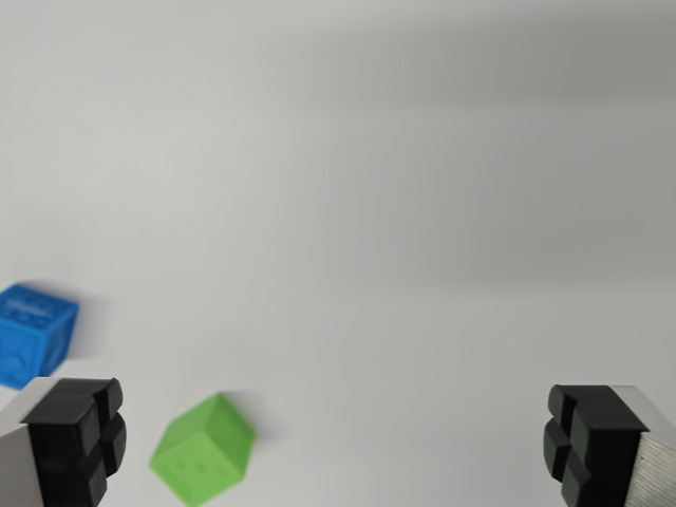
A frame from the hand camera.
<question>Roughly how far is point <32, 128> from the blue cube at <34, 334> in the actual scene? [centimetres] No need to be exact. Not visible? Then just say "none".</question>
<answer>15 cm</answer>
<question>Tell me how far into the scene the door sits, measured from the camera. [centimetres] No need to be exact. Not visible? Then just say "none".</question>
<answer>none</answer>
